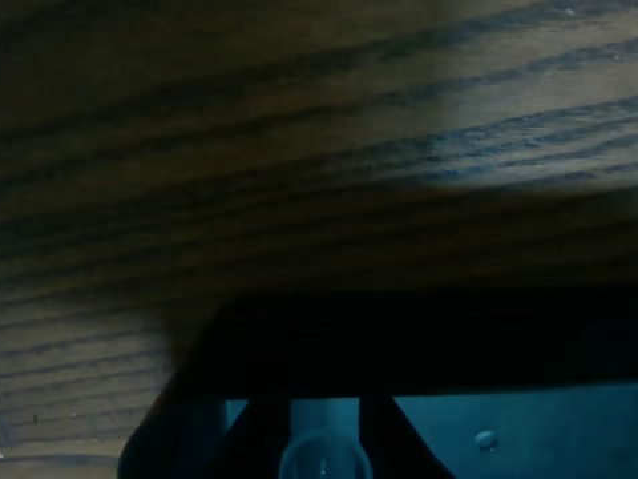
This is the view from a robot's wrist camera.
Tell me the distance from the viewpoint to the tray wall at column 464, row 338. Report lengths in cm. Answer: 9.0
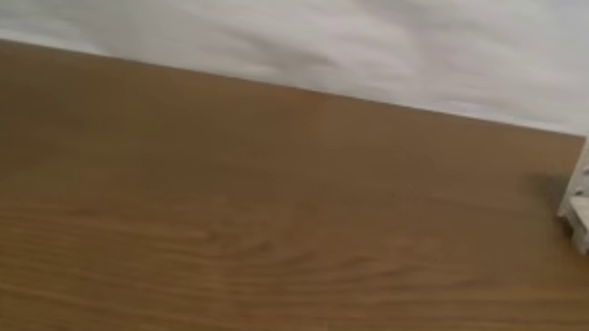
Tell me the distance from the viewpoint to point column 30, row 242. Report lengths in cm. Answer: 38.7
